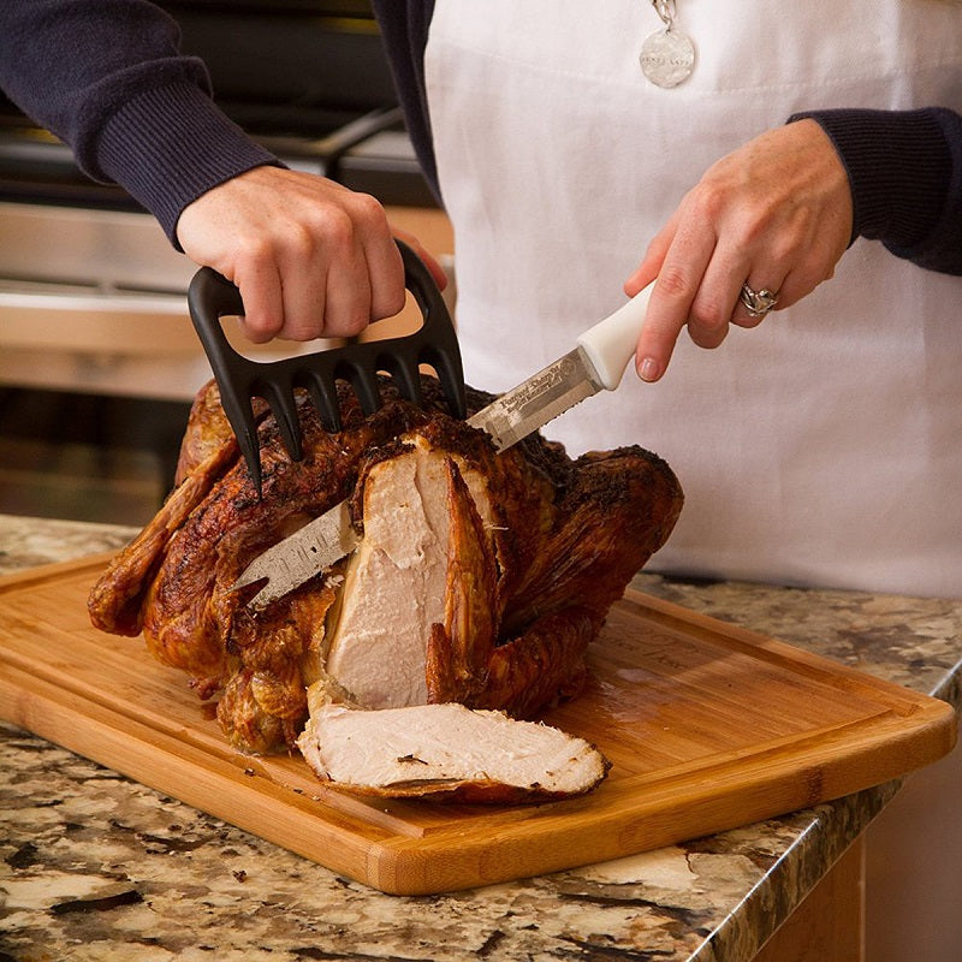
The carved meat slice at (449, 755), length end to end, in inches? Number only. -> 4.8
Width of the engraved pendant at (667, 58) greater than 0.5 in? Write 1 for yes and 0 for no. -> 1
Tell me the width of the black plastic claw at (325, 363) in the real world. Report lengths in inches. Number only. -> 4.1
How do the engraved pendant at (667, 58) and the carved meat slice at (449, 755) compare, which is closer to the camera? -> carved meat slice
